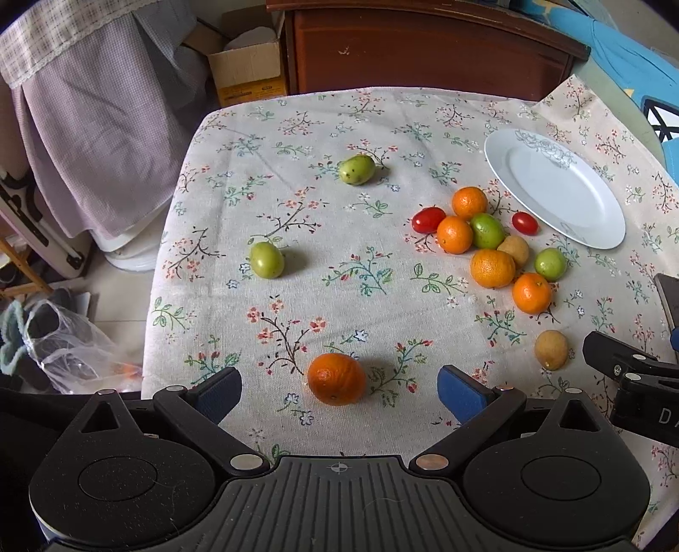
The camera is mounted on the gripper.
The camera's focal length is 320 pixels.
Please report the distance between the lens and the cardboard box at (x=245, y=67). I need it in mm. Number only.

421

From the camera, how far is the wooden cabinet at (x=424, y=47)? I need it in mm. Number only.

324

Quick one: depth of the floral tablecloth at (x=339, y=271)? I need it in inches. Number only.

9.1

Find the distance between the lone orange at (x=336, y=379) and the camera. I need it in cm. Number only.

16.7

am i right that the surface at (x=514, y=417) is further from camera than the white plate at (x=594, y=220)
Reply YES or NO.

NO

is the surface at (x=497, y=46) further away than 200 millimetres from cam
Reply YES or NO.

YES

